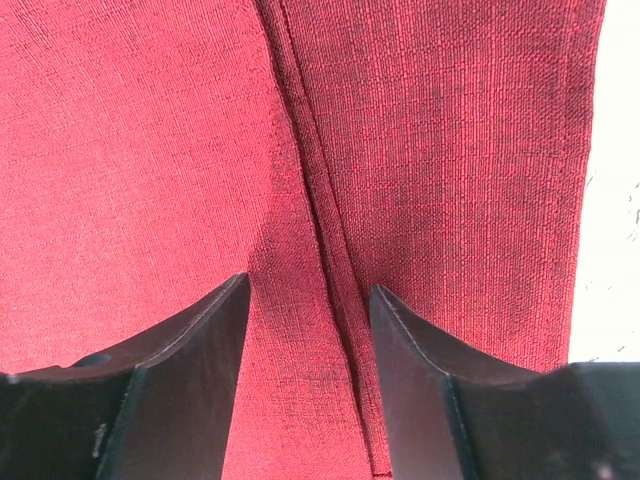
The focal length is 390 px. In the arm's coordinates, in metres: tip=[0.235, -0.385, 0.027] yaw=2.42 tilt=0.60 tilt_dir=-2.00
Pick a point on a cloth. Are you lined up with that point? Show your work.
Cloth: at (332, 149)
Going straight down, the gripper lands at: (309, 287)
Error right in the image ≈ 0.009 m
Error up in the image ≈ 0.053 m
Image right, in the arm's axes = (cos(yaw), sin(yaw)) = (cos(2.42), sin(2.42)) = (-0.751, 0.661)
Image up, in the arm's axes = (-sin(yaw), cos(yaw)) = (-0.661, -0.751)
Move = error right × image right + error up × image up = 0.009 × (-0.751, 0.661) + 0.053 × (-0.661, -0.751) = (-0.042, -0.034) m
New position = tip + move = (0.235, -0.385) + (-0.042, -0.034) = (0.193, -0.419) m
Distance to move = √((-0.042)² + (-0.034)²) = 0.054 m
Lined up (within 0.02 m)? 0.054 ≥ 0.02, so no
